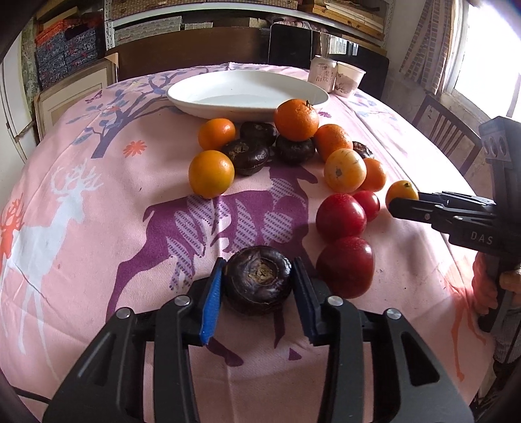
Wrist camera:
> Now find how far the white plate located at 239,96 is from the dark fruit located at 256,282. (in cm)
31.4 centimeters
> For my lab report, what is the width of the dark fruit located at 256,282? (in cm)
3.6 centimeters
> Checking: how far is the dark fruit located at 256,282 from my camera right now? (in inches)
4.0 inches
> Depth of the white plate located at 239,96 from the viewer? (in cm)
30.2 centimeters
